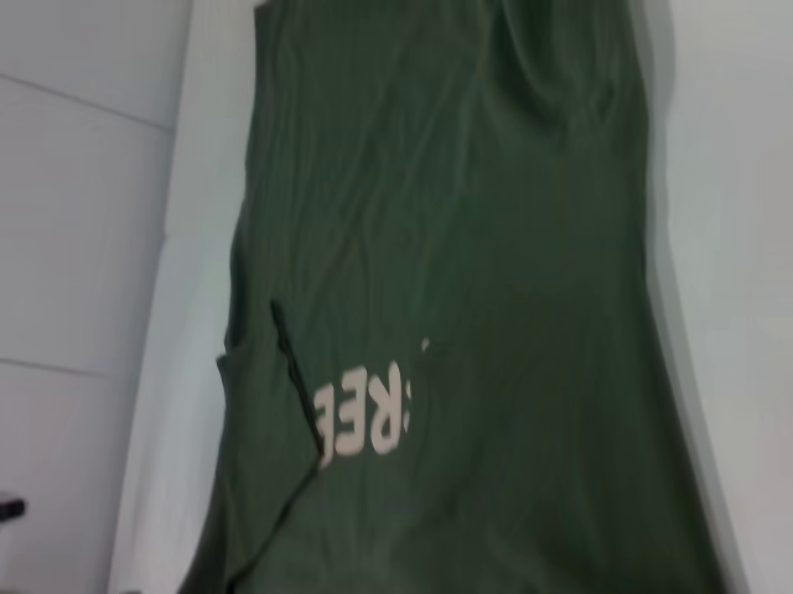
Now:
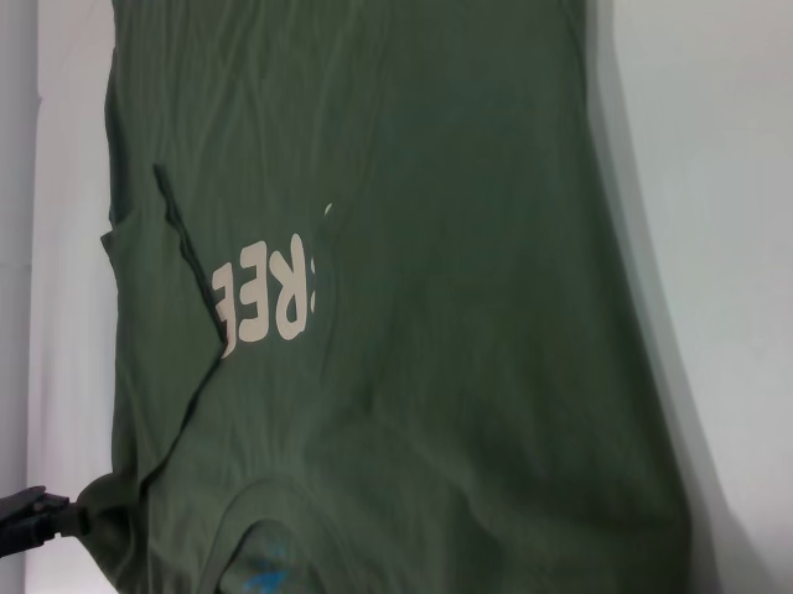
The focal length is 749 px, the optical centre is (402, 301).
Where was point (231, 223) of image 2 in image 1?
[337, 351]
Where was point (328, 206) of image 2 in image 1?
[425, 341]
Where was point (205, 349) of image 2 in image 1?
[302, 460]
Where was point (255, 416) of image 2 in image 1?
[346, 521]
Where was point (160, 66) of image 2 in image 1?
[285, 219]
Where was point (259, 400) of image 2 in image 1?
[350, 506]
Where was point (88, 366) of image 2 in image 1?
[186, 474]
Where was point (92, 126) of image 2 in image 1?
[215, 264]
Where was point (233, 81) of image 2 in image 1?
[349, 236]
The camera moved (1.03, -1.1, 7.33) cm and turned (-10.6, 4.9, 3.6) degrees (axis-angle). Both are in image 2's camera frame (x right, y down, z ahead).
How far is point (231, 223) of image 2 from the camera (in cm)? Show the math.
In image 1: (337, 351)
Lens distortion: small
With the camera's turn undone = (337, 351) rotated by (10.6, -4.9, -3.6) degrees = (270, 218)
Parallax in x = 270 - 231 = 39 px
Pixels from centre = 270 - 402 = -132 px
Depth = (focal length * move right - pixels from centre * move ahead) / parallax = (749 * 1.03 - (-132) * 7.33) / 39 = (771.47 - (-967.56)) / 39 = 1739.03 / 39 = 44.6 cm
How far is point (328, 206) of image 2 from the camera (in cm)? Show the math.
In image 1: (425, 341)
Lens distortion: small
With the camera's turn undone = (425, 341) rotated by (10.6, -4.9, -3.6) degrees = (359, 202)
Parallax in x = 359 - 328 = 31 px
Pixels from centre = 359 - 402 = -43 px
Depth = (focal length * move right - pixels from centre * move ahead) / parallax = (749 * 1.03 - (-43) * 7.33) / 31 = (771.47 - (-315.19)) / 31 = 1086.66 / 31 = 35.1 cm
